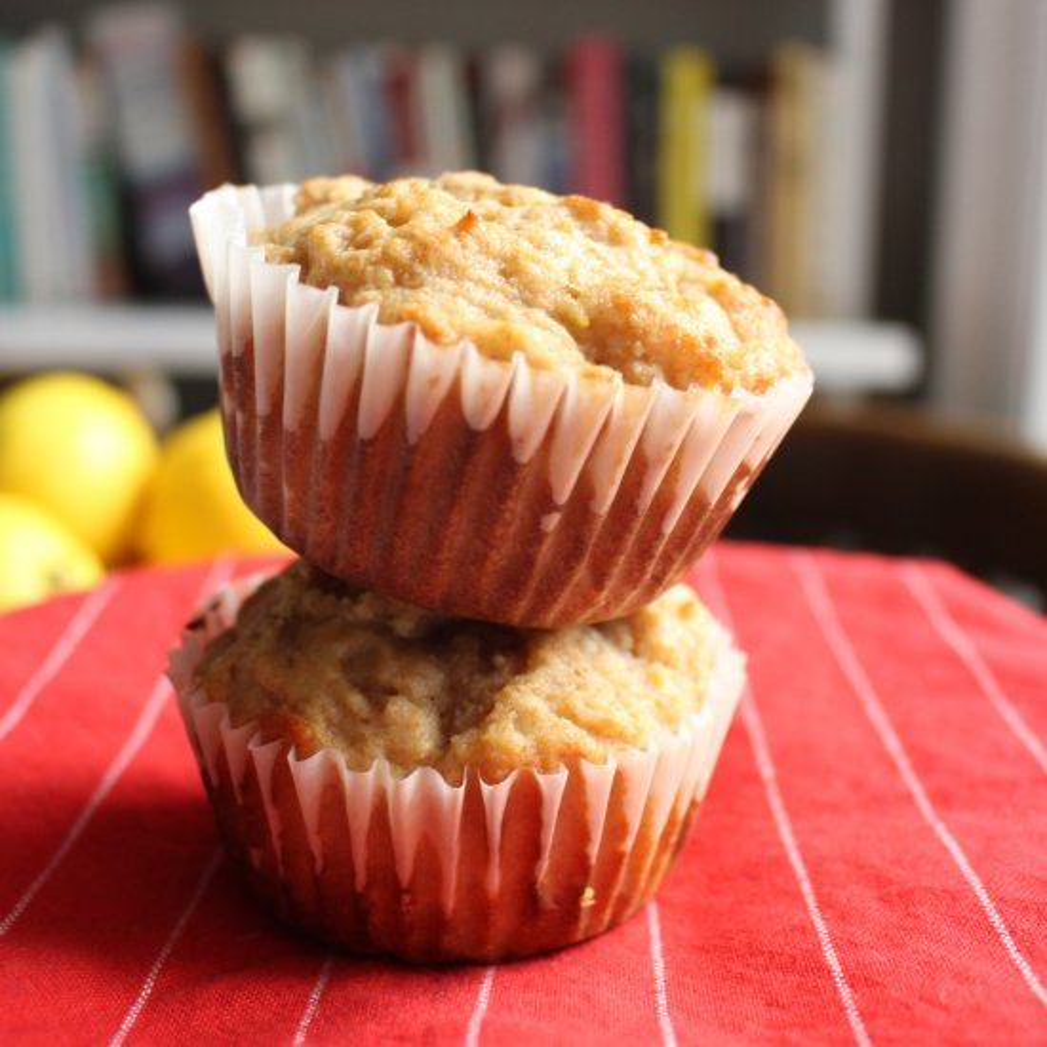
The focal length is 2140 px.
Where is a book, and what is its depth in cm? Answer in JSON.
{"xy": [48, 172], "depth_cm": 139.5}
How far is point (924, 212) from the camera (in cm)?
148.3
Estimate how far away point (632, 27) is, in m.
1.509
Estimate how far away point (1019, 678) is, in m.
0.750
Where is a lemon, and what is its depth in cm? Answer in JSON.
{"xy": [198, 499], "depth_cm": 97.3}
